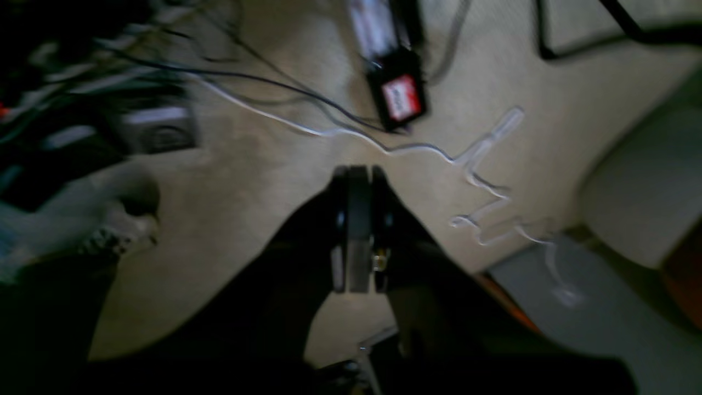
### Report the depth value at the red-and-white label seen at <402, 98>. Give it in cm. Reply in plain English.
It's 57.6 centimeters away.

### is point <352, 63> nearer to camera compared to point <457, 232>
yes

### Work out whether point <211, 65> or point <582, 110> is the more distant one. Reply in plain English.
I think point <582, 110>.

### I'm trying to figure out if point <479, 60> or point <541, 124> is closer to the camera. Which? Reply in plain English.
Point <479, 60> is nearer the lens.

